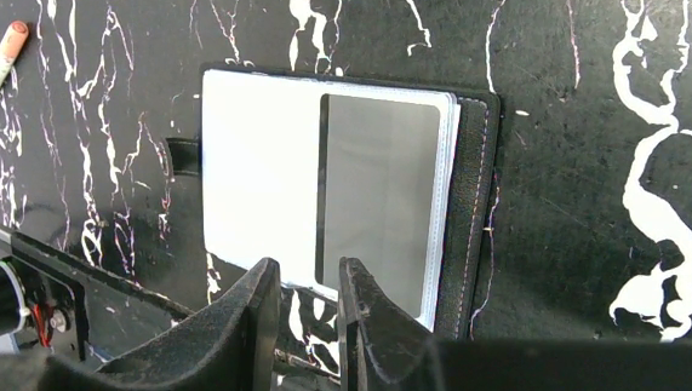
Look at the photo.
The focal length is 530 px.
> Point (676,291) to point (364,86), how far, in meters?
0.128
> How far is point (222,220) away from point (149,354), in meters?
0.192
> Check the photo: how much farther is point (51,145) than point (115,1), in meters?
0.079
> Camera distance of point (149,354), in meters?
0.080
